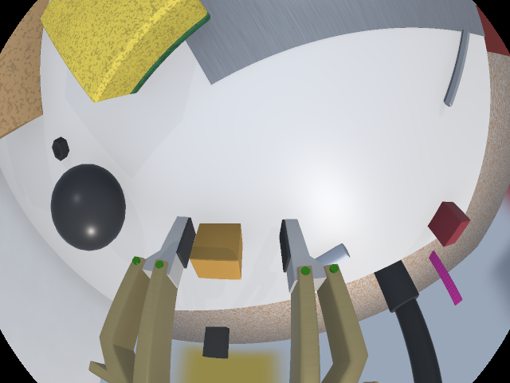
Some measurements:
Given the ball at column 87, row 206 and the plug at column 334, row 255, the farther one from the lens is the plug.
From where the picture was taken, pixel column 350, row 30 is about 0.057 m away.
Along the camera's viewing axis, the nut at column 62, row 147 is 0.079 m out.
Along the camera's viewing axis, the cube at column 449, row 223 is 0.108 m out.
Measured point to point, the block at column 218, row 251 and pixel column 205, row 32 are 0.120 m apart.
